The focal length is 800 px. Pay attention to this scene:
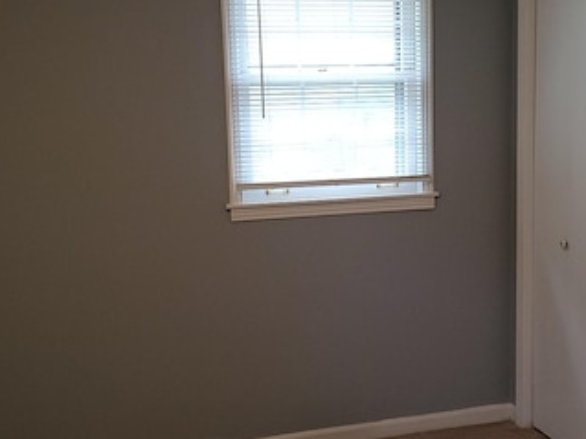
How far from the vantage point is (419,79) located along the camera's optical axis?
3.49m

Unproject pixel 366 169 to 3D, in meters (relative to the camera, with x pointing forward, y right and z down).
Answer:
(3.48, 0.32, -0.22)

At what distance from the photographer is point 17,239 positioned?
3200 mm

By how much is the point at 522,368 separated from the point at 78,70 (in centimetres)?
235

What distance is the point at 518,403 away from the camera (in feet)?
12.2

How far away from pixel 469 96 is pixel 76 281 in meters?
1.86

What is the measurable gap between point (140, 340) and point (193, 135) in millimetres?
876

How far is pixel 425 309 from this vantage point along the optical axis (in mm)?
3633

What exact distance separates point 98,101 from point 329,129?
944 millimetres

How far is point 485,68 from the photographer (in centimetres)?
355

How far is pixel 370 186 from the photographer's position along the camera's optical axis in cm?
351

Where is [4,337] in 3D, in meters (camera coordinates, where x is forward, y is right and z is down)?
(3.25, -1.12, 0.46)

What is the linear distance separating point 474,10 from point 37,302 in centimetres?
222

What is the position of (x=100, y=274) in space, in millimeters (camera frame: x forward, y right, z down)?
(3288, -767, 221)

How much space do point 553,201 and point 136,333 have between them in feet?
6.05

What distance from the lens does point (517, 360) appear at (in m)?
3.71

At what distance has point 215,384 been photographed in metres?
3.46

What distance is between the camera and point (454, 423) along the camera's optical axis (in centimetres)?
372
